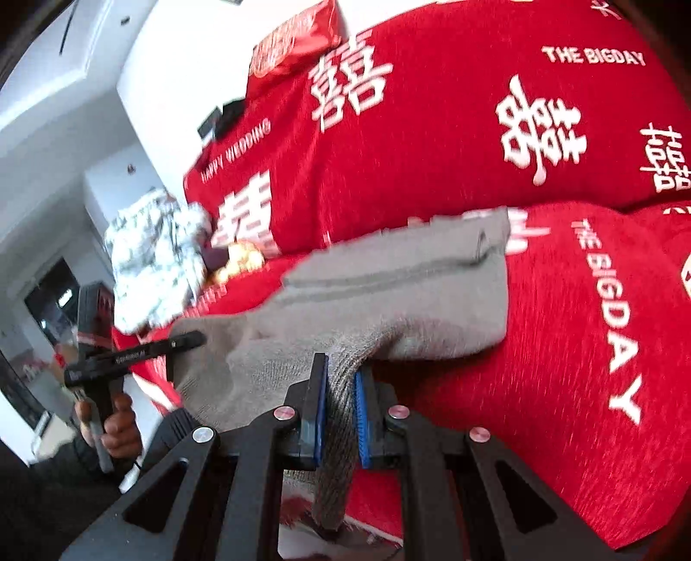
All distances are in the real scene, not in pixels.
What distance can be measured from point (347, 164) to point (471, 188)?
290 mm

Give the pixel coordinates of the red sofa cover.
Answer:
(582, 345)

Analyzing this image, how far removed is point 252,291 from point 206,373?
44.6cm

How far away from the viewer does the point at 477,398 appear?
0.576 ft

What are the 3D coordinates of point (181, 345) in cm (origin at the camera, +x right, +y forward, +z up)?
(-17.6, 25.5, -5.7)

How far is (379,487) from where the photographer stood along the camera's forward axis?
0.175 metres

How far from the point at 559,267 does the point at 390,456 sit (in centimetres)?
29.8

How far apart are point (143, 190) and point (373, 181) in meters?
3.078

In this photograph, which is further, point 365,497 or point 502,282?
point 502,282

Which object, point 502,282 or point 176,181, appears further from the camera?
point 176,181

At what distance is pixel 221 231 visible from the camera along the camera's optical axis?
94.8 cm

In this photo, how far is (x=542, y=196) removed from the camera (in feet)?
1.246

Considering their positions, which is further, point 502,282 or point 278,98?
point 278,98

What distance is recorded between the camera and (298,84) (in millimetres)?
567

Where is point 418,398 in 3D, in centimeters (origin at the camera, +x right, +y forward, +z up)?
(6.6, 20.3, -8.6)

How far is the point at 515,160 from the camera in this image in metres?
0.363

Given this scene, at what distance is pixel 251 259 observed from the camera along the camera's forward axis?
89.6 centimetres

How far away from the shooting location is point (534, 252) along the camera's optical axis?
0.275 metres
